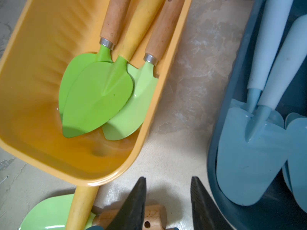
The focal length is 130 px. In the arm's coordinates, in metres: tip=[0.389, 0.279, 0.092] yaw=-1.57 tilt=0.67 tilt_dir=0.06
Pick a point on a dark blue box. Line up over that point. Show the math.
Dark blue box: at (212, 151)
Going straight down, the gripper lands at: (171, 168)
Error right in the image ≈ 0.034 m
Error up in the image ≈ 0.024 m
Image right, in the arm's axes = (cos(yaw), sin(yaw)) = (cos(-1.57), sin(-1.57)) = (0.001, -1.000)
Image up, in the arm's axes = (-sin(yaw), cos(yaw)) = (1.000, 0.001)
Move = error right × image right + error up × image up = 0.034 × (0.001, -1.000) + 0.024 × (1.000, 0.001) = (0.024, -0.034) m
Goal = tip + move = (0.389, 0.279) + (0.024, -0.034) = (0.413, 0.245) m
Distance to move = √(0.024² + (-0.034)²) = 0.042 m
Lined up to begin with (within 0.02 m)? 0.042 ≥ 0.02, so no
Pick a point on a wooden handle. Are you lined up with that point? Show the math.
Wooden handle: at (153, 217)
Going straight down, the gripper lands at: (171, 168)
Error right in the image ≈ -0.018 m
Error up in the image ≈ -0.041 m
Image right, in the arm's axes = (cos(yaw), sin(yaw)) = (cos(-1.57), sin(-1.57)) = (0.001, -1.000)
Image up, in the arm's axes = (-sin(yaw), cos(yaw)) = (1.000, 0.001)
Move = error right × image right + error up × image up = -0.018 × (0.001, -1.000) + (-0.041) × (1.000, 0.001) = (-0.041, 0.018) m
Goal = tip + move = (0.389, 0.279) + (-0.041, 0.018) = (0.348, 0.297) m
Distance to move = √((-0.041)² + 0.018²) = 0.045 m
Lined up (within 0.02 m)? 0.045 ≥ 0.02, so no
